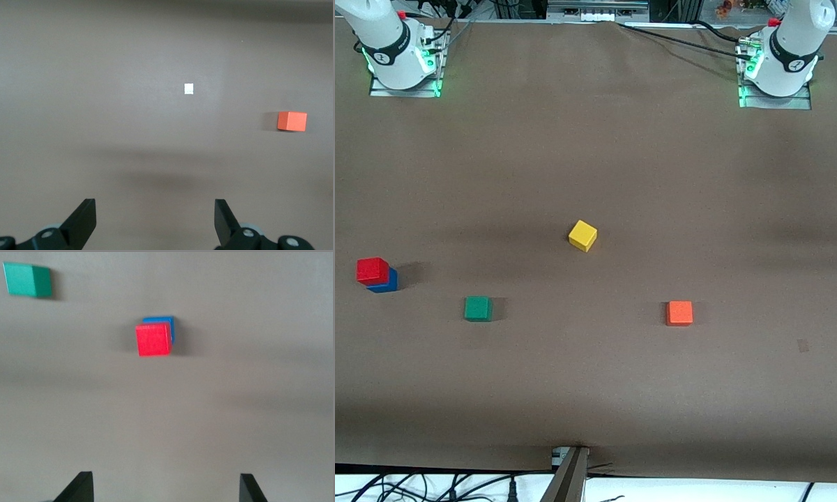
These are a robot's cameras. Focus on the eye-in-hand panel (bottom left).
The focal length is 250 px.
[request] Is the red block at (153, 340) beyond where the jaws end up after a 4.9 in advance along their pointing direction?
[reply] Yep
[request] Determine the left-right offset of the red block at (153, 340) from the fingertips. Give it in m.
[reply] Maybe 0.036 m left.
